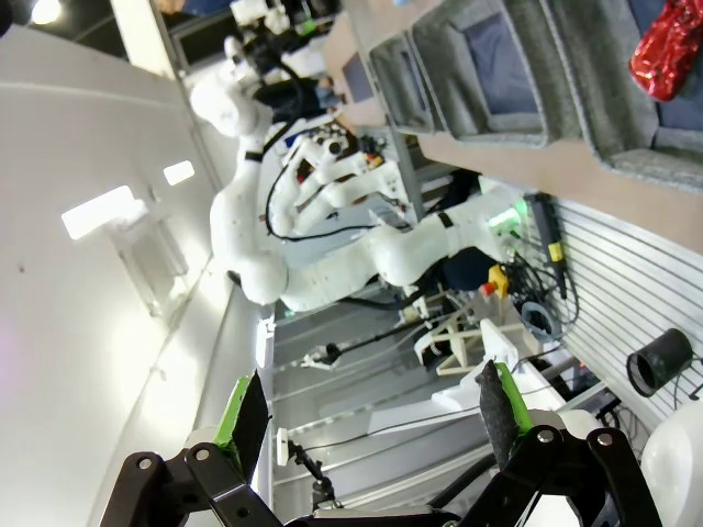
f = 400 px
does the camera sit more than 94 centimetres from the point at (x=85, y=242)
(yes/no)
yes

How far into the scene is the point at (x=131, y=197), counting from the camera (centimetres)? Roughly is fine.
approx. 285 centimetres

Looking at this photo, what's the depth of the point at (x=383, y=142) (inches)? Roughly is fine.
approx. 83 inches

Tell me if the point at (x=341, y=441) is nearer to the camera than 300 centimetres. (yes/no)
no

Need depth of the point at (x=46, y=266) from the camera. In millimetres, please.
approx. 1703 millimetres

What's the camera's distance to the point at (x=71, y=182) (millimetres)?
approx. 2125 millimetres

